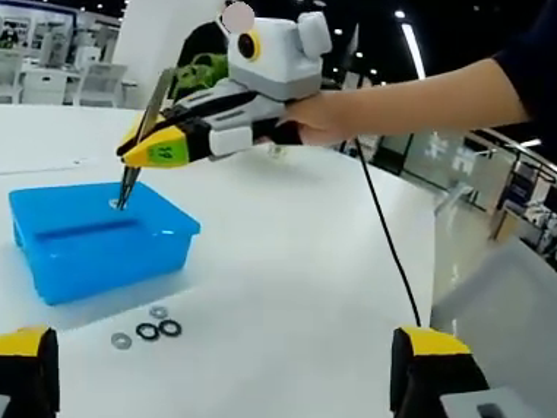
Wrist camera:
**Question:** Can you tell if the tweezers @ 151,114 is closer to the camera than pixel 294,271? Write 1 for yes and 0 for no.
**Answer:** 1

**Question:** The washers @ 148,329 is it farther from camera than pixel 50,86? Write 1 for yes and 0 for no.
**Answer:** 0

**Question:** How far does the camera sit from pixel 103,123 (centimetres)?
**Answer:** The camera is 77 cm from pixel 103,123.

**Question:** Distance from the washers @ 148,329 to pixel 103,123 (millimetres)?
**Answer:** They're about 767 mm apart.

